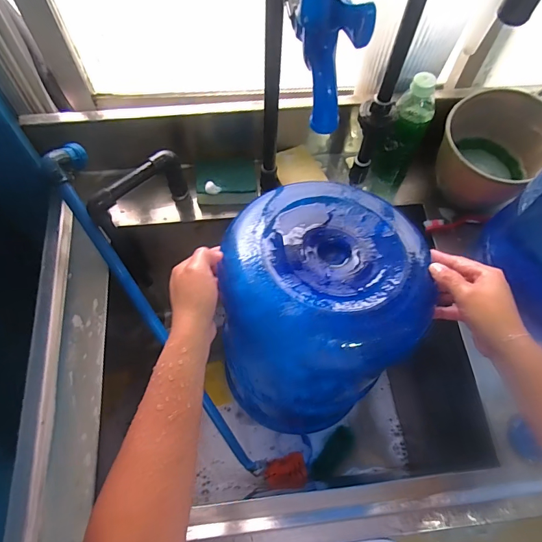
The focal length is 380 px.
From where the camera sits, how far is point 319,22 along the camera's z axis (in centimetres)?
25.1

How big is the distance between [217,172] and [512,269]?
19.08 inches

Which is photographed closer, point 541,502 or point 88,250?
point 541,502

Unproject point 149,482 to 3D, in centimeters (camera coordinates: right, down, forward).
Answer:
(-10.1, 17.7, 29.4)

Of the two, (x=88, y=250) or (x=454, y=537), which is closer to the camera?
(x=88, y=250)

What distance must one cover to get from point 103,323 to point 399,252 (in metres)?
0.424

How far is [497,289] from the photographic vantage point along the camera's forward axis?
389mm

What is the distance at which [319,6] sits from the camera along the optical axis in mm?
245

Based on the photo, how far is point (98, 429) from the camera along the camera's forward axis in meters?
0.483

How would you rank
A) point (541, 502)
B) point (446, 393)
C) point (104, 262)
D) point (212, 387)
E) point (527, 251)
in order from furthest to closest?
point (212, 387) → point (446, 393) → point (104, 262) → point (527, 251) → point (541, 502)

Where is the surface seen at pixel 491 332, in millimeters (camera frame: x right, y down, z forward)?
(221, 63, 371)

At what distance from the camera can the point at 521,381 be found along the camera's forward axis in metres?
0.358

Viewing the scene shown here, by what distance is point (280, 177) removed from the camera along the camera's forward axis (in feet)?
2.157

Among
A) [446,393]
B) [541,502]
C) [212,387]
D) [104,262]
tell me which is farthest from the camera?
[212,387]

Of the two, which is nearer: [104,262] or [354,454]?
[104,262]

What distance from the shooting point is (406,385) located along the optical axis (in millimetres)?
831

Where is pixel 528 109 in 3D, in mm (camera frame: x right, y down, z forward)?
(405, -247, 629)

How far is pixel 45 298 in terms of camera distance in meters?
0.571

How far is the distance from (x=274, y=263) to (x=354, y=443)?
565mm

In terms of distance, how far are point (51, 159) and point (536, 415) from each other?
0.663 m

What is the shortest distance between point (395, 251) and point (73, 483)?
48.5 cm

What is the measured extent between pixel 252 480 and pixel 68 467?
1.379 ft

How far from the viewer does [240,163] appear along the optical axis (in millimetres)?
707
